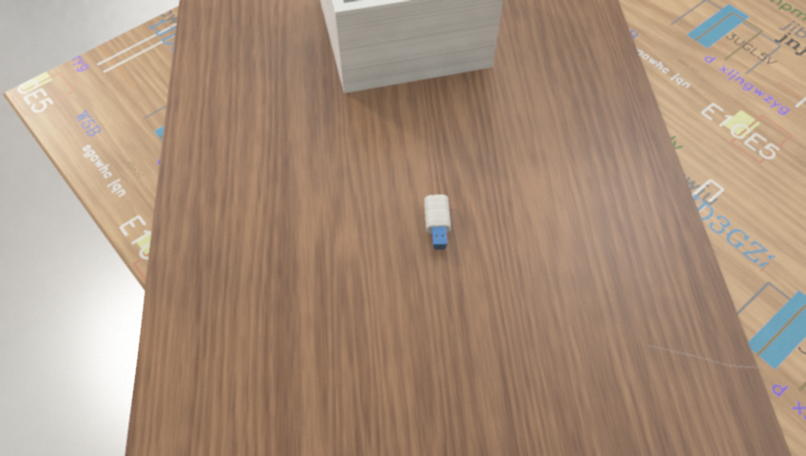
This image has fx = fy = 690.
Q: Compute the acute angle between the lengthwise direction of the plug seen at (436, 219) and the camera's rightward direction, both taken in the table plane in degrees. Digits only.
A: 87
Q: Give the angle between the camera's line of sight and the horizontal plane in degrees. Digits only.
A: 58
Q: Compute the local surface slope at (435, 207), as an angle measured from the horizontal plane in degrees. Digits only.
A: 1
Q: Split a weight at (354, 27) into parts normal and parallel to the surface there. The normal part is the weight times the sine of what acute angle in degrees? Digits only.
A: 0
